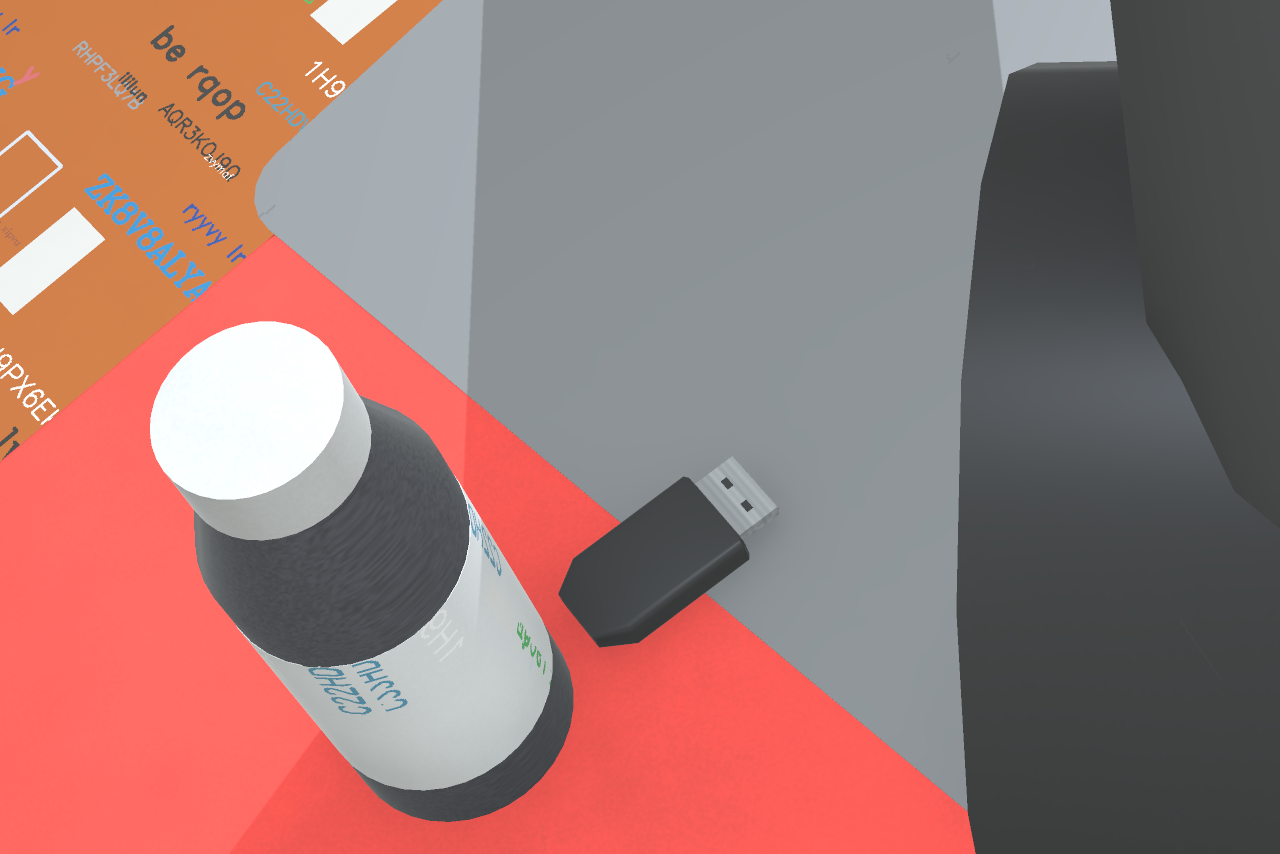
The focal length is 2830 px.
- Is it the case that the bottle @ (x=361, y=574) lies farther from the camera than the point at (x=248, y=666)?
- No.
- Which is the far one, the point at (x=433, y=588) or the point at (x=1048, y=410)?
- The point at (x=433, y=588).
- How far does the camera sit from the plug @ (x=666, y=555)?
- 50.6 centimetres.
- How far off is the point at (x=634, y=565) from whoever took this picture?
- 50.7 centimetres.
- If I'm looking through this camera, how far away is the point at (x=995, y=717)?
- 29.8 centimetres.
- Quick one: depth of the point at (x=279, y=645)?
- 43.9 centimetres.
